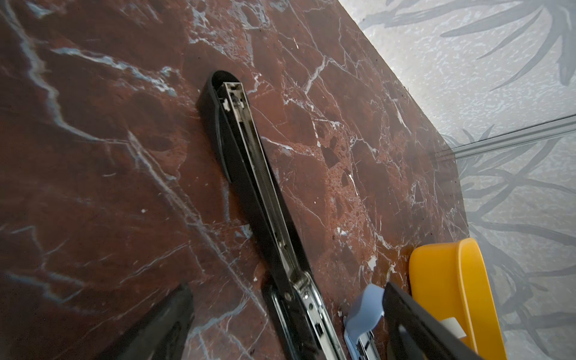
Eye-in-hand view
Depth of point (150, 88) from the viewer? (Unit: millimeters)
126

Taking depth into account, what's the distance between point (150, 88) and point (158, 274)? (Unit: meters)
0.104

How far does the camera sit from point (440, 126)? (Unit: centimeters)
63.7

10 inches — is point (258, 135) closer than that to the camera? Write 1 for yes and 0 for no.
1

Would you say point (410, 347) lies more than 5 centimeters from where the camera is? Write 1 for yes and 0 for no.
1

